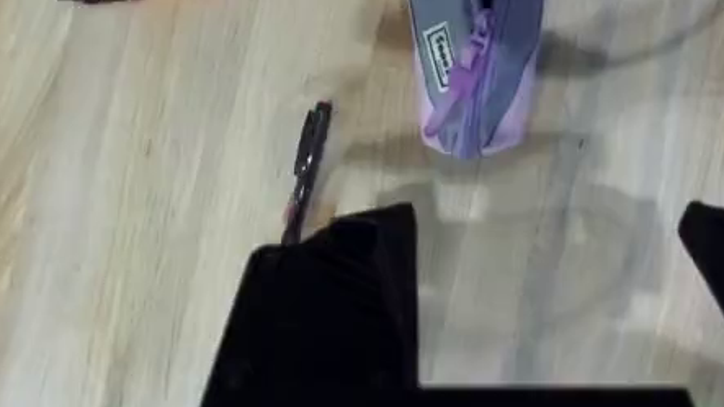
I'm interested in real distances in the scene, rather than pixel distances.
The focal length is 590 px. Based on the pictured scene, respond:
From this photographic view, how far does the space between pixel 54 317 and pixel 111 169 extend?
11.7 cm

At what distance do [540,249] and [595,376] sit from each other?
9.3 centimetres

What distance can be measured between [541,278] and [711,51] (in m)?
0.192

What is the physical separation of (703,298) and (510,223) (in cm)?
13.6

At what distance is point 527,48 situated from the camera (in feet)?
1.146

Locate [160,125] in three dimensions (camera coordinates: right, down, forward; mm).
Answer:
(-145, -58, 446)

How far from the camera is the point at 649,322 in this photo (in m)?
0.388

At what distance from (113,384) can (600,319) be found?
34.9cm

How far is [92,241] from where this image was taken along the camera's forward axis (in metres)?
0.456

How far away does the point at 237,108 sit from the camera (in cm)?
43.6

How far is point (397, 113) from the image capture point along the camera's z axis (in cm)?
41.6

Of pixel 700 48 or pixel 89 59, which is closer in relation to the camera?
pixel 700 48

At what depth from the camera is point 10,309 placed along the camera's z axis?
1.535 ft

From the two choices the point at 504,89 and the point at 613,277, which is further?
the point at 613,277

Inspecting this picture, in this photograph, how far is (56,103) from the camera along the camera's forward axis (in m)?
0.460

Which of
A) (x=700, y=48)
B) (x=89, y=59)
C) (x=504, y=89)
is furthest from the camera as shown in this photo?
(x=89, y=59)

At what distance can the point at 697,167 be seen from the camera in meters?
0.381

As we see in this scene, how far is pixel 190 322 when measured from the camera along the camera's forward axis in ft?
1.455

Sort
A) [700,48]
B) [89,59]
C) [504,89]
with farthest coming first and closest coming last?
[89,59] → [700,48] → [504,89]

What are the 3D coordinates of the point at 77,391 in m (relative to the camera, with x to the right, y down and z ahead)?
(-0.205, 0.136, 0.459)

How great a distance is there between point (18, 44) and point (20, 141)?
0.072 meters

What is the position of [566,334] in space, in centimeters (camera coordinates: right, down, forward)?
(13.9, 8.9, 39.8)
